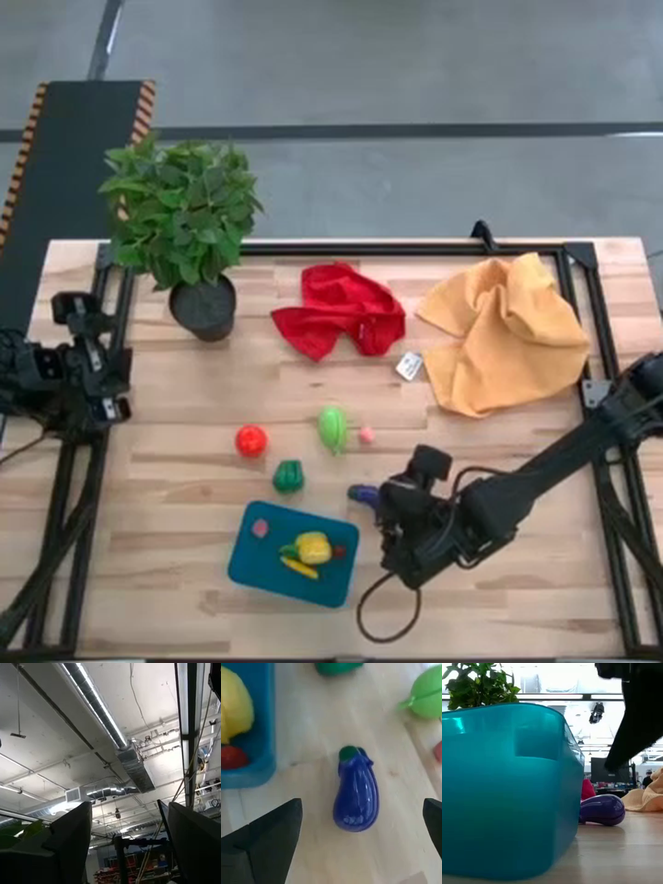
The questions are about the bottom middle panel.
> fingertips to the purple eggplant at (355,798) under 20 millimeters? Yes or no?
No
